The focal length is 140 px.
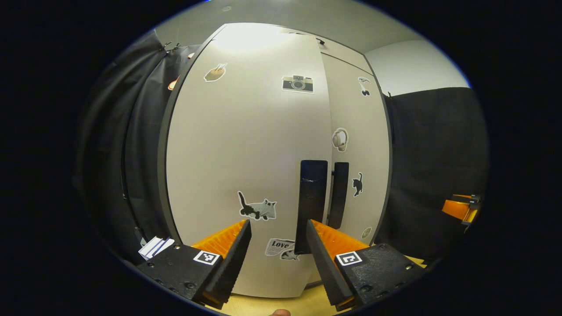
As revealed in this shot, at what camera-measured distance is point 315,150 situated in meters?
0.189

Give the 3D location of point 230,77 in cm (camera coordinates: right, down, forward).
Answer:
(-8.1, -15.3, 18.3)

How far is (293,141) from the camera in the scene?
0.616 feet

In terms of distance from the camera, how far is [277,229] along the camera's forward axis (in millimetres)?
184

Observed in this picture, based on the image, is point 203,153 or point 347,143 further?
point 347,143

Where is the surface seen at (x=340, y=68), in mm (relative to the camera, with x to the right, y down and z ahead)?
(162, -276, 273)

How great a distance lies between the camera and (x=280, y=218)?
0.185 metres

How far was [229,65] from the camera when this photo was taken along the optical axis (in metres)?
0.184

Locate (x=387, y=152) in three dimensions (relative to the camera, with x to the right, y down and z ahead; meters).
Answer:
(0.283, -0.024, 0.290)

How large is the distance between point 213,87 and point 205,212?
22.2 cm

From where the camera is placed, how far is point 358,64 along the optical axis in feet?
0.941

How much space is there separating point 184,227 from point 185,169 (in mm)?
117

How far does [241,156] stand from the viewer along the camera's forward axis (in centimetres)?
18.3

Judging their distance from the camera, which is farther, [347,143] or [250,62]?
[347,143]

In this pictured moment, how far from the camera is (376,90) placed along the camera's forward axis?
298 millimetres

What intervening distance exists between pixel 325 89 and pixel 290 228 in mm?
252

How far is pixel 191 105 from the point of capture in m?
0.176

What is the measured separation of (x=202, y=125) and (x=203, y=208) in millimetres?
140

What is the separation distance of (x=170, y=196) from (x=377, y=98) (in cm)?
54.6

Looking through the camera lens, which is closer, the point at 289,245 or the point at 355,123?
the point at 289,245

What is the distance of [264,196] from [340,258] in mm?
137
